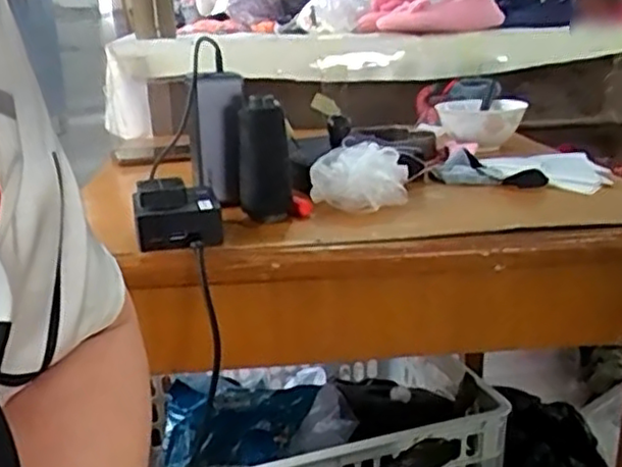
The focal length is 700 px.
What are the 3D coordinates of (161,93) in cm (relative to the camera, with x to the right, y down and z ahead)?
(-24.4, -22.9, 115.8)

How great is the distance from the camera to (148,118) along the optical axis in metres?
1.164

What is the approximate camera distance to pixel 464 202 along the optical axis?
76.6 centimetres

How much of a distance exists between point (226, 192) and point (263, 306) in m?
0.132

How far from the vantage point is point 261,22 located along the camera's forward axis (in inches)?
68.95

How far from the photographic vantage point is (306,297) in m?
0.619

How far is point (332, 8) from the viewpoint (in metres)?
1.348

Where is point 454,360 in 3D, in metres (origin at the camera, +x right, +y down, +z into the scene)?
(0.210, 0.186, 1.023)

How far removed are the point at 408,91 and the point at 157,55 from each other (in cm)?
41.5

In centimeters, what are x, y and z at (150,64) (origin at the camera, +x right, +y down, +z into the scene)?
(-25.9, -27.2, 114.3)

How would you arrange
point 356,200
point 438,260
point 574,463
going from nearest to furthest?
point 438,260 → point 356,200 → point 574,463

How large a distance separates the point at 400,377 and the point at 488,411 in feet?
0.885

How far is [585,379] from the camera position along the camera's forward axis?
136.9cm

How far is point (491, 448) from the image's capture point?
89.4 centimetres

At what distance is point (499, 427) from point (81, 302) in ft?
2.273

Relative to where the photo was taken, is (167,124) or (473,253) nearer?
(473,253)

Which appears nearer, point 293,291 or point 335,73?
point 293,291

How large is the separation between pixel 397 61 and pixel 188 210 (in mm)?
731

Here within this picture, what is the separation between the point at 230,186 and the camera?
2.283 ft

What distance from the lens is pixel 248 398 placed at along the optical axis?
0.848 meters

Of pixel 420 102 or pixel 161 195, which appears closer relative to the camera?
pixel 161 195

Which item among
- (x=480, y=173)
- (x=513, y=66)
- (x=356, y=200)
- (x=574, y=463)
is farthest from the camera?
(x=513, y=66)

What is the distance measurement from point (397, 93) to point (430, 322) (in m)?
0.652
